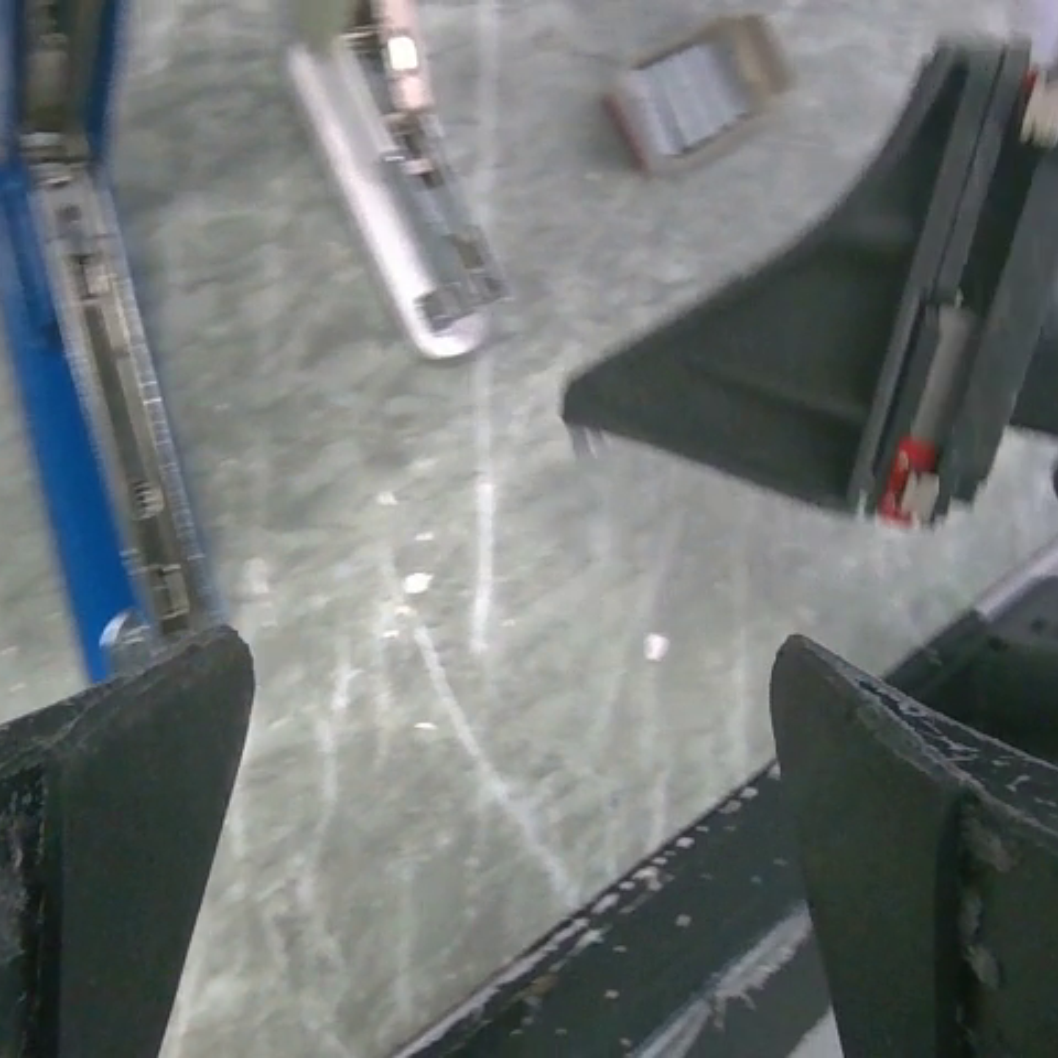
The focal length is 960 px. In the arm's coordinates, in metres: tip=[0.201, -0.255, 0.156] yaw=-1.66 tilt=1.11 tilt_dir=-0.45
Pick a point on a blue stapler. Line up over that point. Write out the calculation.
Blue stapler: at (128, 541)
Going straight down, the gripper lands at: (208, 637)
Gap right in the image ≈ -0.030 m
Gap up in the image ≈ 0.023 m
Image right, in the arm's axes = (cos(yaw), sin(yaw)) = (cos(-1.66), sin(-1.66)) = (-0.089, -0.996)
Image up, in the arm's axes = (-sin(yaw), cos(yaw)) = (0.996, -0.089)
Move = gap right * image right + gap up * image up = -0.030 * (-0.089, -0.996) + 0.023 * (0.996, -0.089) = (0.026, 0.028) m
Target = tip + move = (0.201, -0.255) + (0.026, 0.028) = (0.227, -0.227) m
Length of the move = sqrt(0.026^2 + 0.028^2) = 0.038 m
Lined up to begin with (within 0.02 m)? 0.038 >= 0.02, so no
